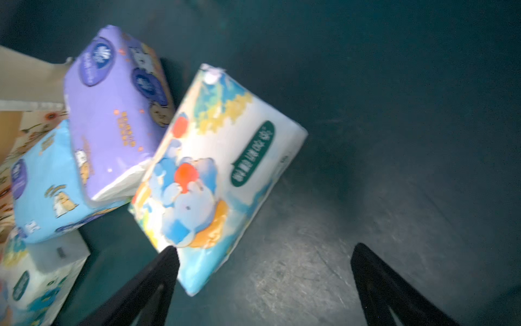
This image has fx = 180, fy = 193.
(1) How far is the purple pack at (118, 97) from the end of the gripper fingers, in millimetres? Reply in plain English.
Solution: Straight-line range from the fingertips to the purple pack at (118, 97): 190 millimetres.
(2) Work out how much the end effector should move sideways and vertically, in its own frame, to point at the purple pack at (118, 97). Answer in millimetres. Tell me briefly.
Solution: Go 139 millimetres to the left and 58 millimetres up.
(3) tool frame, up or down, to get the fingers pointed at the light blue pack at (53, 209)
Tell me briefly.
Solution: Move the gripper down.
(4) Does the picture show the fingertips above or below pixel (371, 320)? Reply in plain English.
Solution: In the picture, the fingertips are above pixel (371, 320).
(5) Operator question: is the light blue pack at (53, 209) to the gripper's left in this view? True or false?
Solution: True.
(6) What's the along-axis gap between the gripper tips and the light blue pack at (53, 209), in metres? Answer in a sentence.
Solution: Along the gripper's pointing direction, the light blue pack at (53, 209) lies ahead of the fingertips by 0.09 metres.
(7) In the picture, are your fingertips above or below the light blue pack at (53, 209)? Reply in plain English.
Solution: In the picture, the fingertips are below the light blue pack at (53, 209).
